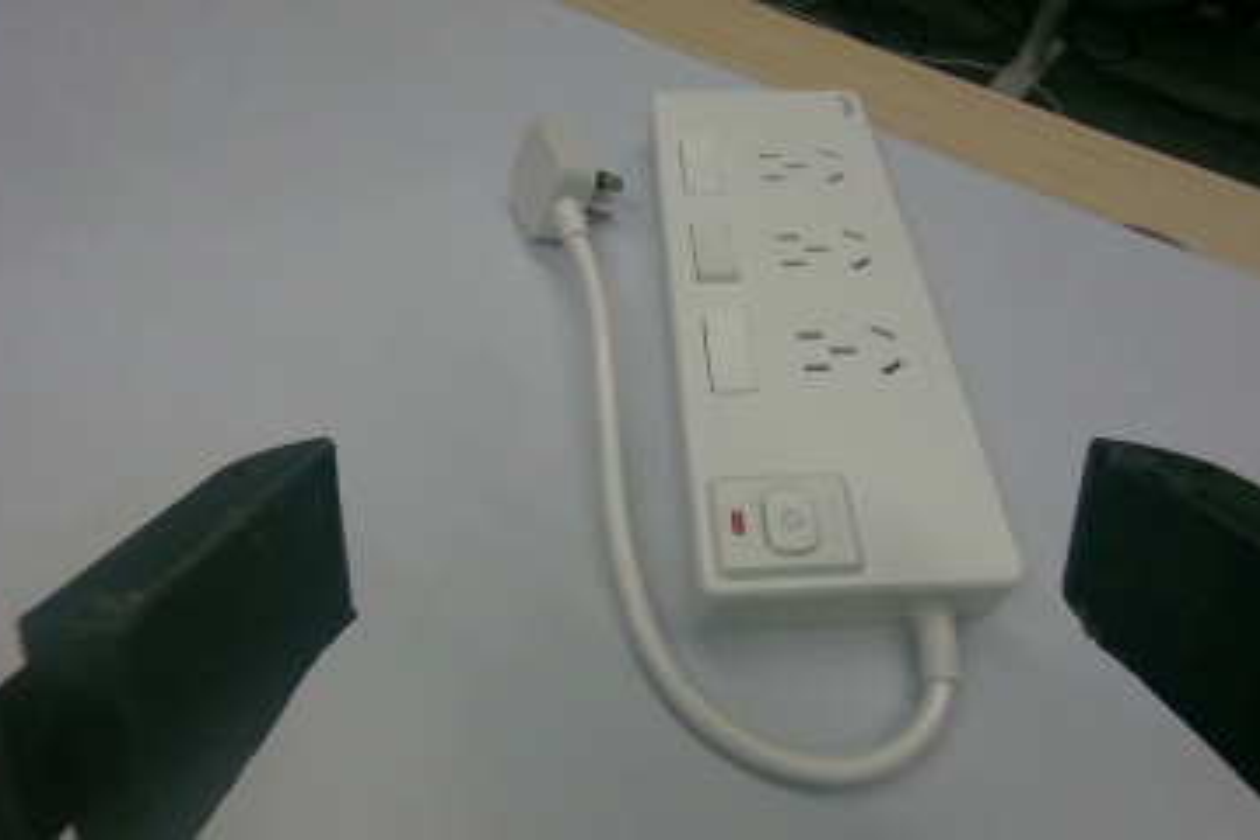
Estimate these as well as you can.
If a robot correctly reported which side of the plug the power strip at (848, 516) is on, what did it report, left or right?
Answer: right
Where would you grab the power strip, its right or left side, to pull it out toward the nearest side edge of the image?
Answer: right
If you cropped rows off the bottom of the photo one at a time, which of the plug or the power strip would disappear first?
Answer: the power strip
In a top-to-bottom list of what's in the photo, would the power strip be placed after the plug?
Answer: yes
